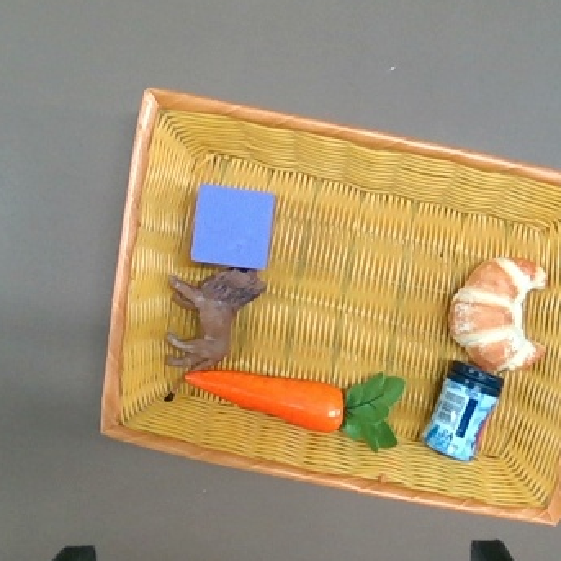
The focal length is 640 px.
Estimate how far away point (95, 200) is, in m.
0.56
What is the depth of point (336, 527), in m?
0.59
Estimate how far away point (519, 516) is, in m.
0.53
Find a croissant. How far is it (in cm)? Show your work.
Location: (486, 327)
Endpoints: (495, 372), (498, 259)
Size in pixels = sqrt((498 - 495)**2 + (372 - 259)**2) = 113 px
Physical size ~ 9.6 cm
Depth = focal length * physical size / size in pixels = 640 * 9.6 / 113 = 54.4 cm
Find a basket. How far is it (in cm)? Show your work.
Location: (385, 219)
Endpoints: (320, 482), (390, 136)
Size in pixels = sqrt((390 - 320)**2 + (482 - 136)**2) = 353 px
Physical size ~ 28.5 cm
Depth = focal length * physical size / size in pixels = 640 * 28.5 / 353 = 51.7 cm
